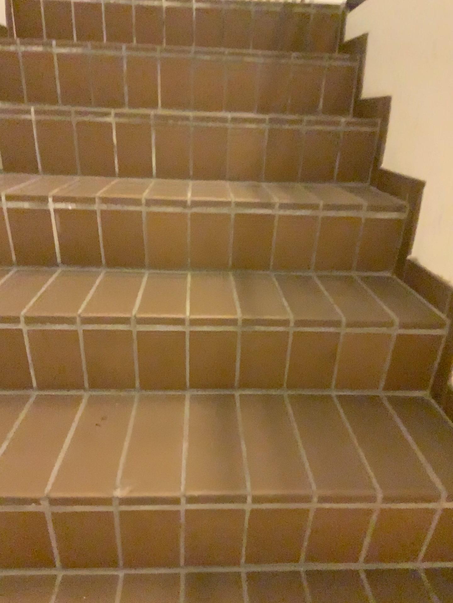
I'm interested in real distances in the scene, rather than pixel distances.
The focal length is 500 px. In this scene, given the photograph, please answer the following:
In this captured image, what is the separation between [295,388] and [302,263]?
33cm

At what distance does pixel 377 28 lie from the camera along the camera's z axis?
1455mm

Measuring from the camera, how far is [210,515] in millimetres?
819

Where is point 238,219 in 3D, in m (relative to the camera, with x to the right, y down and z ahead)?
(0.03, -0.18, 1.18)

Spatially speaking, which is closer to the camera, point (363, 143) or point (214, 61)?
point (363, 143)

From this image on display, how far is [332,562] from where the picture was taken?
855 millimetres

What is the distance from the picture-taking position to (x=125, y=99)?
154 centimetres

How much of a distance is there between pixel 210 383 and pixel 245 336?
5.4 inches

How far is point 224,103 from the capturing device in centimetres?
157

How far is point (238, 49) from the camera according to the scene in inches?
64.3

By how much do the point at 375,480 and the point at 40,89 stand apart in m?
1.47

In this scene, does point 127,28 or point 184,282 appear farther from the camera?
point 127,28

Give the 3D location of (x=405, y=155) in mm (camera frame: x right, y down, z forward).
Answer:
(446, -346, 1232)

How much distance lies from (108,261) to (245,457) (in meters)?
0.60

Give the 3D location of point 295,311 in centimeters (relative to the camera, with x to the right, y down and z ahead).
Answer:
(14, 3, 101)

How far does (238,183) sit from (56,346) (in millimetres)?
617

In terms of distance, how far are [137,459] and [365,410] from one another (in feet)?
1.53

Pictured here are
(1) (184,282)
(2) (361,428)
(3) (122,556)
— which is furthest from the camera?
(1) (184,282)

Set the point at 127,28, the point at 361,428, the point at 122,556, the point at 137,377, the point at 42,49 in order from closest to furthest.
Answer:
the point at 122,556 < the point at 361,428 < the point at 137,377 < the point at 42,49 < the point at 127,28

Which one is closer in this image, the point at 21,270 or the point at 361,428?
the point at 361,428

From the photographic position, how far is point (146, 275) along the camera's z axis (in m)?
1.18

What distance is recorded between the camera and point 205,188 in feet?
3.99

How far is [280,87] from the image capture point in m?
1.58
